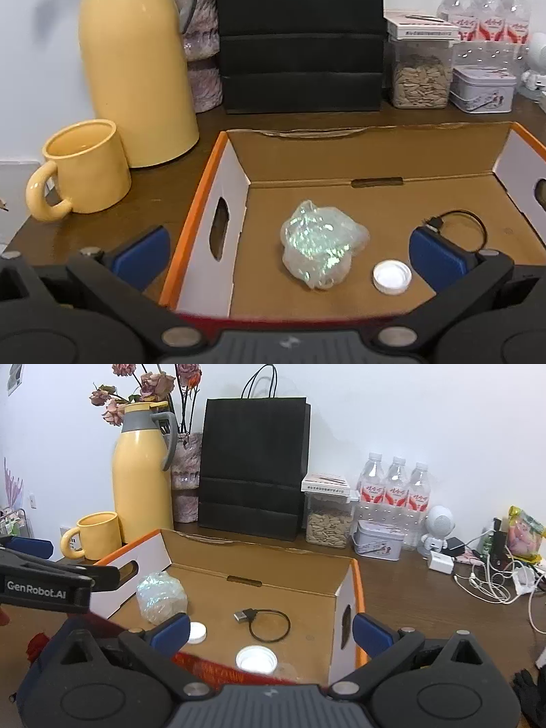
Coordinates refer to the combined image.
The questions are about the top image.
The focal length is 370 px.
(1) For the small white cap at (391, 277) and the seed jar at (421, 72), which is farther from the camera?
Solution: the seed jar
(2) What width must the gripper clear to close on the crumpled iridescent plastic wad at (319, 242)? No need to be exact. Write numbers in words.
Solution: sixty millimetres
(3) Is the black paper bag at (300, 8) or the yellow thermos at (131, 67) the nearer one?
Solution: the yellow thermos
